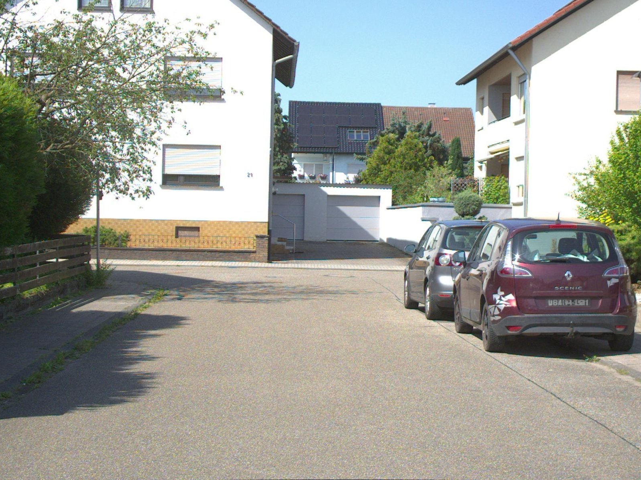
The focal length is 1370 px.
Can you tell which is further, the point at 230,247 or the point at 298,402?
the point at 230,247

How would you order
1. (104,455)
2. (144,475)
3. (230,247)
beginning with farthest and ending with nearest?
1. (230,247)
2. (104,455)
3. (144,475)

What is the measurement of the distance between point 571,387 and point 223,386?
3.35 meters

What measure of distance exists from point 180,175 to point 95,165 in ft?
56.3

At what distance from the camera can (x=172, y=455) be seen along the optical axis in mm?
8782

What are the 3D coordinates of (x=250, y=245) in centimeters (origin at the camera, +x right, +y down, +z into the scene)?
(-226, 16, 4422)

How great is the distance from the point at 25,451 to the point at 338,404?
3.11 m

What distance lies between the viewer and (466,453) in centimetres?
907

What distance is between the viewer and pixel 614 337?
54.0 feet

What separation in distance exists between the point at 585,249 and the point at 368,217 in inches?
1841

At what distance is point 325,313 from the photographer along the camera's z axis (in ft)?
69.9

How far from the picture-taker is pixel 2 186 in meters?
17.1

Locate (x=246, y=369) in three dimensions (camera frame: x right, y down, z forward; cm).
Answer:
(-75, 130, 1388)

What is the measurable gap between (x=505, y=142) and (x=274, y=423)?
1701 inches

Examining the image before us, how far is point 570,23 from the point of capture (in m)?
44.3

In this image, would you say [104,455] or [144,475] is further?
[104,455]

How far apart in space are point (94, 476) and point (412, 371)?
6228 mm

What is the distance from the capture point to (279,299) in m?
25.0

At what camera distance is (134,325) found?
19.4 meters

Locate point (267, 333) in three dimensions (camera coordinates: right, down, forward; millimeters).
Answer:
(-687, 1214, 17889)

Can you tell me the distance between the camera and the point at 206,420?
10.3 meters

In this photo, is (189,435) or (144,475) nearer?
(144,475)

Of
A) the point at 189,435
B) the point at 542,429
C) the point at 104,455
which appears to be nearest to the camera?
the point at 104,455
